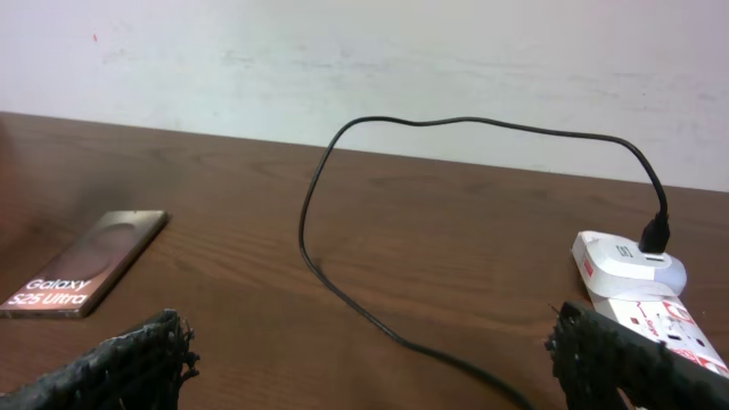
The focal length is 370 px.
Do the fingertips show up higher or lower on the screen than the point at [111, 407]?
higher
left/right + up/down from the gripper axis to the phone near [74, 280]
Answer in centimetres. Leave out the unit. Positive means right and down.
(-26, 13)
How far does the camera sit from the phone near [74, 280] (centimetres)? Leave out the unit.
34
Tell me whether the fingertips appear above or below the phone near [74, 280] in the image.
below
